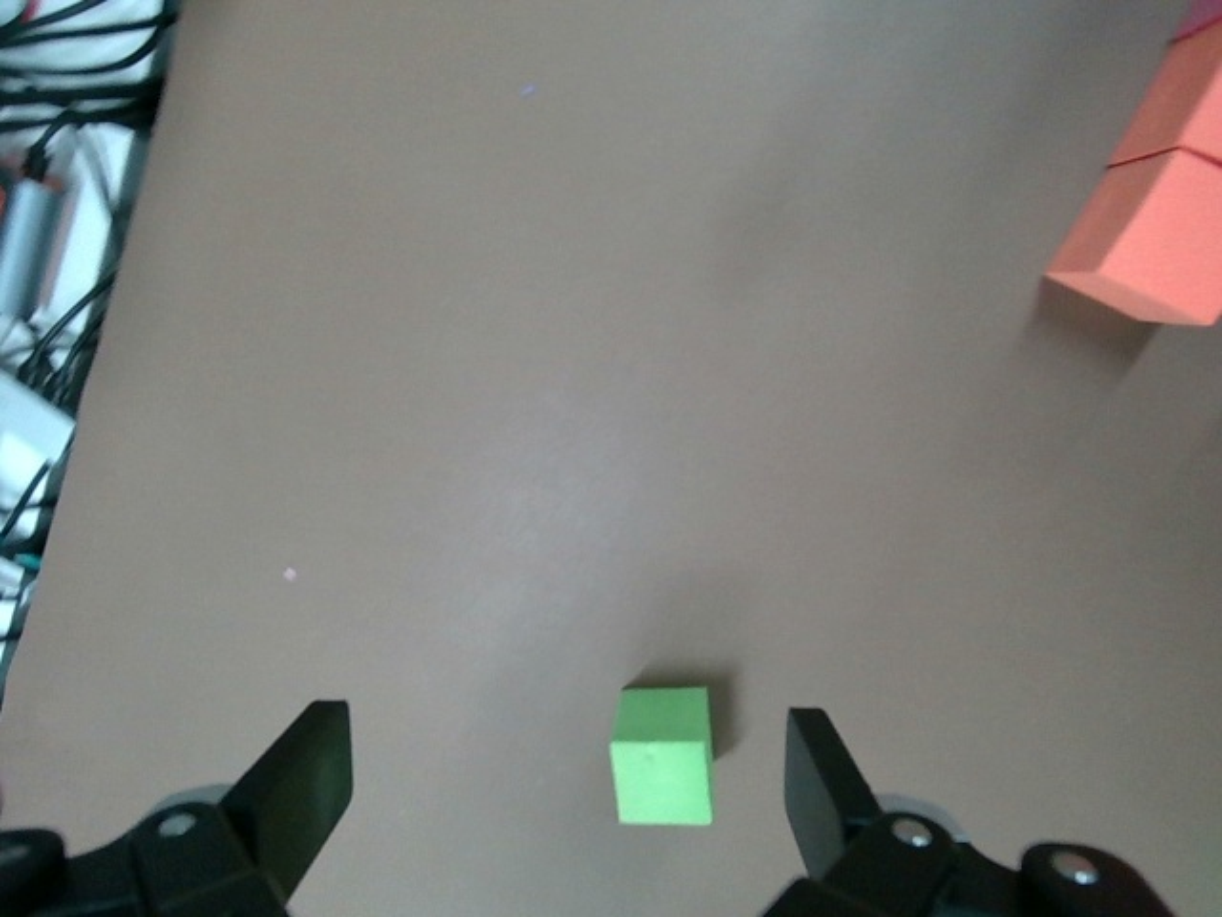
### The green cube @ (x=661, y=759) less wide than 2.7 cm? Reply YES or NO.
NO

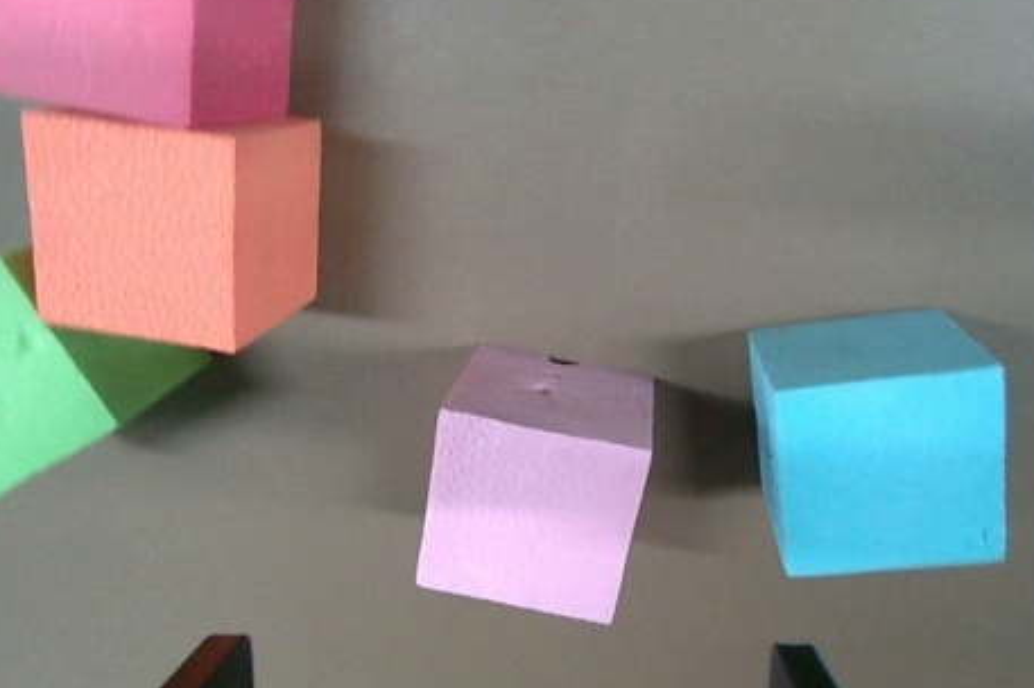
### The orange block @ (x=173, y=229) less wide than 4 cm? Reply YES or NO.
NO

